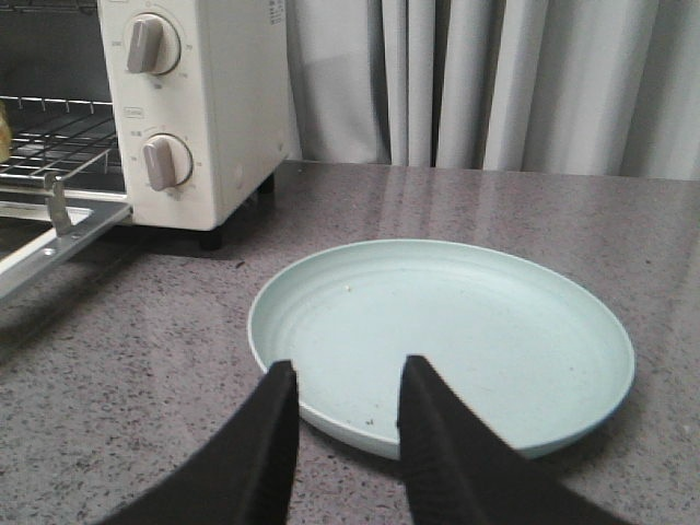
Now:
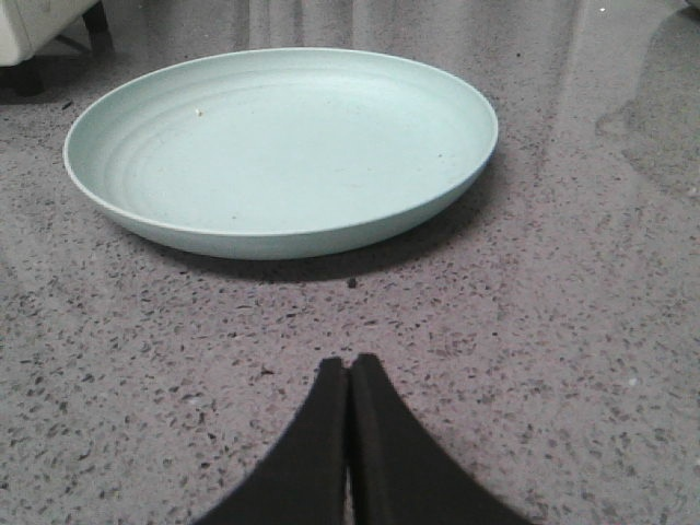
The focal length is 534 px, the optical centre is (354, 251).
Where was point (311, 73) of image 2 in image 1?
[448, 263]
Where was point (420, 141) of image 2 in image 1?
[551, 349]
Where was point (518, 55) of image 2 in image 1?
[648, 262]
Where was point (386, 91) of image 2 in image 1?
[518, 291]
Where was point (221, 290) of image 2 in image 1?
[363, 483]
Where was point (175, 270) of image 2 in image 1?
[324, 453]
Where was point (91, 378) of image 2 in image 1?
out of view
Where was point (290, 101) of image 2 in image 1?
[427, 286]
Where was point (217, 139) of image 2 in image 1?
[362, 318]
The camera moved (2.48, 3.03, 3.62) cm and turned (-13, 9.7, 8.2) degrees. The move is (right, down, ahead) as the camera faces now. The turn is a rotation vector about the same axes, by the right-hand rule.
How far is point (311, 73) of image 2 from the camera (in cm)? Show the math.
In image 1: (448, 263)
Lens distortion: small
With the camera's turn undone = (448, 263) rotated by (13, -9.7, -8.2) degrees = (350, 134)
Parallax in y = 134 - 73 = 61 px
Pixels from centre = 134 - 251 = -117 px
Depth = (focal length * move down - pixels from centre * move ahead) / parallax = (534 * 3.03 - (-117) * 3.62) / 61 = (1618.02 - (-423.54)) / 61 = 2041.56 / 61 = 33.5 cm
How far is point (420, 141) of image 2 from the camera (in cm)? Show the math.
In image 1: (551, 349)
Lens distortion: small
With the camera's turn undone = (551, 349) rotated by (13, -9.7, -8.2) degrees = (455, 204)
Parallax in y = 204 - 141 = 63 px
Pixels from centre = 204 - 251 = -47 px
Depth = (focal length * move down - pixels from centre * move ahead) / parallax = (534 * 3.03 - (-47) * 3.62) / 63 = (1618.02 - (-170.14)) / 63 = 1788.16 / 63 = 28.4 cm
